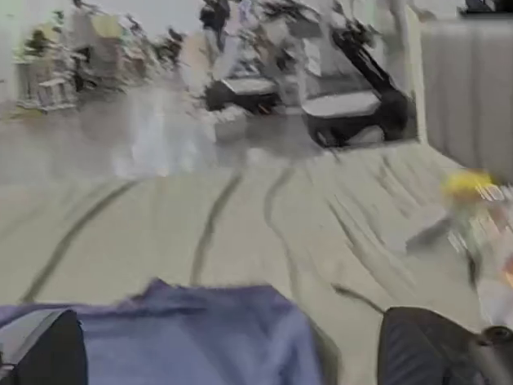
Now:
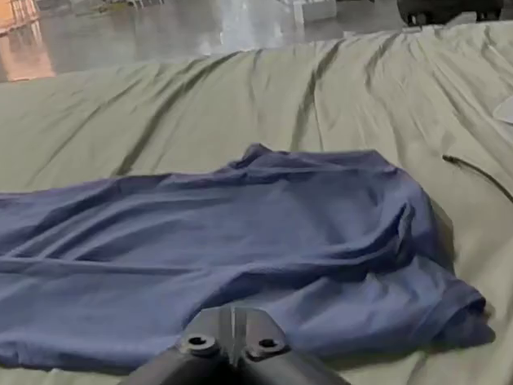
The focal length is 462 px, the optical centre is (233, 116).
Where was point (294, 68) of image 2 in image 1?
[197, 197]
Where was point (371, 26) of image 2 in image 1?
[279, 145]
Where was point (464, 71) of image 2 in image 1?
[360, 198]
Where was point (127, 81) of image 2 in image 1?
[35, 202]
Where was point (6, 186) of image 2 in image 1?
out of view
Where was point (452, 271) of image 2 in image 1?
out of view
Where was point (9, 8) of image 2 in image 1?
out of view
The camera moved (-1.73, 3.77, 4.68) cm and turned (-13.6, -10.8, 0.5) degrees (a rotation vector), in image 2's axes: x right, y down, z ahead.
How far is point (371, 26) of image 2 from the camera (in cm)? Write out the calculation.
In image 1: (279, 145)
Lens distortion: too large to triangulate
Estimated depth ≈ 312.3 cm
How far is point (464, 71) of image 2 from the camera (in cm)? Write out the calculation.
In image 1: (360, 198)
Lens distortion: too large to triangulate
Estimated depth ≈ 83.7 cm
